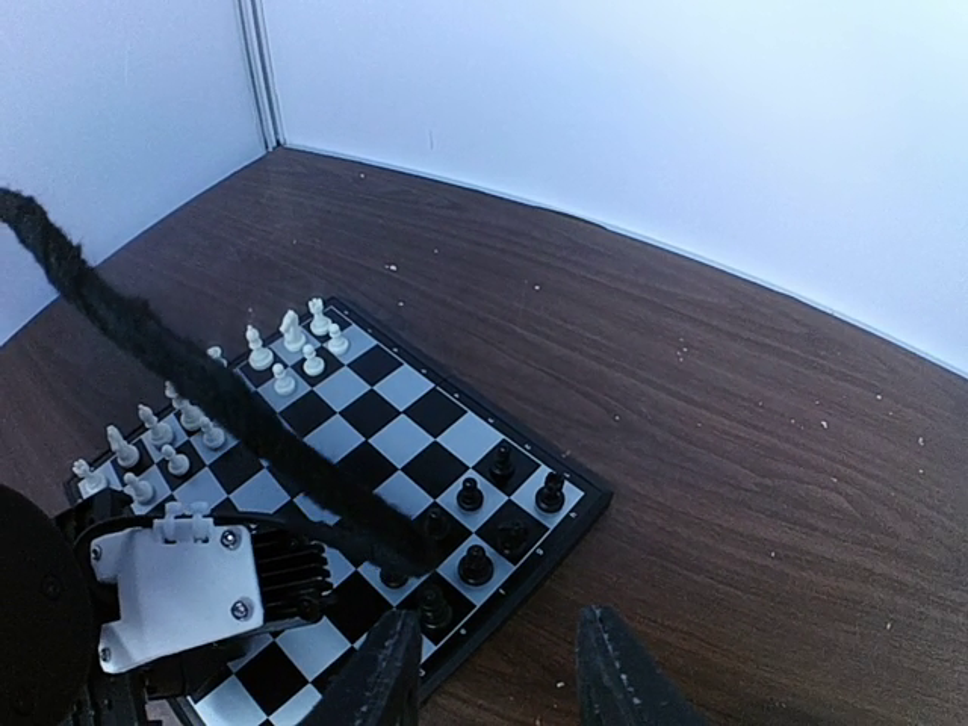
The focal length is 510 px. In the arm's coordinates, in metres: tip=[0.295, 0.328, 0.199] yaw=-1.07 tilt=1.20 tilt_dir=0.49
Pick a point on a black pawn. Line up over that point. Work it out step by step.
Black pawn: at (469, 498)
Going straight down, the gripper lands at: (499, 716)
Gap right in the picture ~ -0.016 m
Gap up in the picture ~ 0.125 m
Picture right, in the arm's axes = (cos(yaw), sin(yaw)) = (cos(-1.07), sin(-1.07)) = (0.480, -0.877)
Picture up, in the arm's axes = (-sin(yaw), cos(yaw)) = (0.877, 0.480)
Move = gap right * picture right + gap up * picture up = -0.016 * (0.480, -0.877) + 0.125 * (0.877, 0.480) = (0.102, 0.074) m
Target = tip + move = (0.295, 0.328) + (0.102, 0.074) = (0.397, 0.402) m
Length of the move = sqrt(0.102**2 + 0.074**2) = 0.126 m
Lined up already (within 0.02 m)? 0.126 >= 0.02, so no
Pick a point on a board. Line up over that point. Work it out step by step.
Board: at (398, 424)
Going straight down, the gripper lands at: (499, 716)
Gap right in the picture ~ -0.064 m
Gap up in the picture ~ 0.182 m
Picture right, in the arm's axes = (cos(yaw), sin(yaw)) = (cos(-1.07), sin(-1.07)) = (0.480, -0.877)
Picture up, in the arm's axes = (-sin(yaw), cos(yaw)) = (0.877, 0.480)
Move = gap right * picture right + gap up * picture up = -0.064 * (0.480, -0.877) + 0.182 * (0.877, 0.480) = (0.129, 0.143) m
Target = tip + move = (0.295, 0.328) + (0.129, 0.143) = (0.424, 0.471) m
Length of the move = sqrt(0.129**2 + 0.143**2) = 0.193 m
Lined up already (within 0.02 m)? 0.193 >= 0.02, so no
